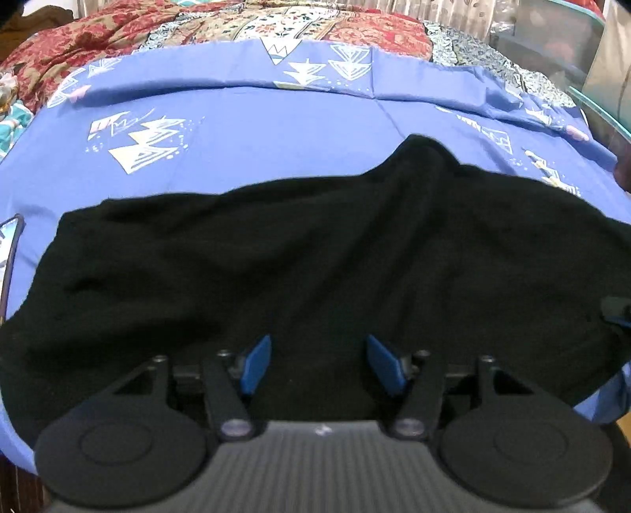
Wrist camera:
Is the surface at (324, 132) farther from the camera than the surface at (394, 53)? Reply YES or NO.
NO

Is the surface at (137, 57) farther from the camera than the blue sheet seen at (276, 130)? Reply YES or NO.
YES

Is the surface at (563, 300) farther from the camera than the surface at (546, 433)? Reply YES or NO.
YES

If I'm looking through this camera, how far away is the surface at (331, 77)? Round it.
43 cm

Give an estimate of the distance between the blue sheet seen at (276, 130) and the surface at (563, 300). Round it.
34 cm

